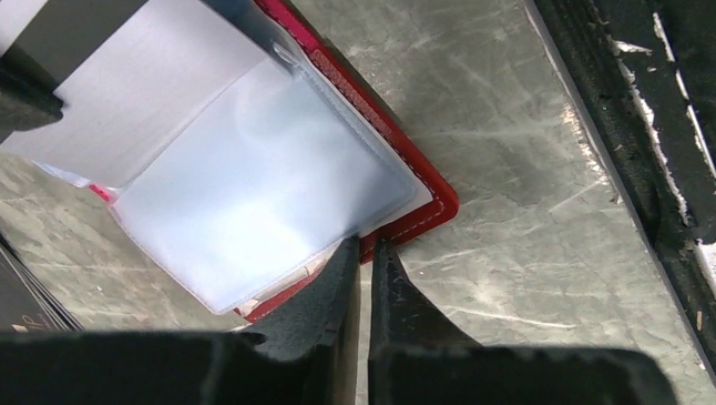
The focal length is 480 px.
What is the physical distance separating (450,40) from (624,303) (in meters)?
0.095

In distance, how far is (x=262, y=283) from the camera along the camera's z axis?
0.165 m

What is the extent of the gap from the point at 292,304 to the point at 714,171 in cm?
10.1

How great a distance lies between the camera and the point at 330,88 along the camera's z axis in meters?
0.122

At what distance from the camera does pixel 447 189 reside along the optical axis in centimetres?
13.1

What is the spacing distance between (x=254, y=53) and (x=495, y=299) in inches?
4.05

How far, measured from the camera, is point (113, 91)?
0.408 ft

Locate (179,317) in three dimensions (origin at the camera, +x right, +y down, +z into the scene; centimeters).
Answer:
(-7.6, 4.9, 21.2)

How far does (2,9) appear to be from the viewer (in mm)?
102

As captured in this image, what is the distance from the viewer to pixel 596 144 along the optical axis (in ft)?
0.368

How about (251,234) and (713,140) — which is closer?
(713,140)

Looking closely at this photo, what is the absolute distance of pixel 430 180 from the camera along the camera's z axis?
0.425 ft

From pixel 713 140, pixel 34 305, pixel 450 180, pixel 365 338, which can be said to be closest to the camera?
pixel 365 338

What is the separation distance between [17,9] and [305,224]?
8.5 cm

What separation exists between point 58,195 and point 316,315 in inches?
5.68

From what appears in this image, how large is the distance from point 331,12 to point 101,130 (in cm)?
7.3

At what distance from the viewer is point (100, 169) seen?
15.0 cm

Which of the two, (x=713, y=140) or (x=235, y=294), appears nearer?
(x=713, y=140)

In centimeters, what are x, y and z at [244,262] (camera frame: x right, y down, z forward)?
(-3.7, 2.0, 16.1)

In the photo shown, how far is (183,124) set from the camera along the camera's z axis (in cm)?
13.8

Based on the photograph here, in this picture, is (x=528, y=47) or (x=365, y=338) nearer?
(x=365, y=338)

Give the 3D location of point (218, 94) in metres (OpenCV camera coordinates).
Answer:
(-0.037, -0.029, 0.131)

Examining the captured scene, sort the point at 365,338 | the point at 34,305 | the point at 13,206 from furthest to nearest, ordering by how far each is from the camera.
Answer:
the point at 34,305
the point at 13,206
the point at 365,338
